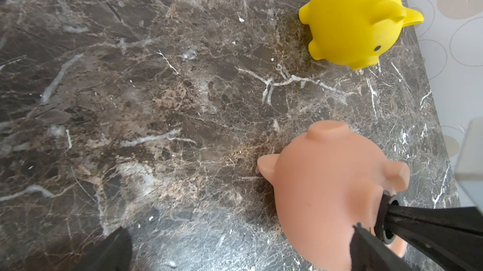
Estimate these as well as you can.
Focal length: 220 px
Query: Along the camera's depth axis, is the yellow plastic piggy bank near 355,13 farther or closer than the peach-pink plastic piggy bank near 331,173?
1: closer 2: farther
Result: 2
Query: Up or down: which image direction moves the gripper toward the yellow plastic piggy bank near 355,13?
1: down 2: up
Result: 2
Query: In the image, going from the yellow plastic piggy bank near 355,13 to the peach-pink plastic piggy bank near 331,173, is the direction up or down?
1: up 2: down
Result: 2
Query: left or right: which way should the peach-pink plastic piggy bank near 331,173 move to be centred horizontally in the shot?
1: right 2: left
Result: 2
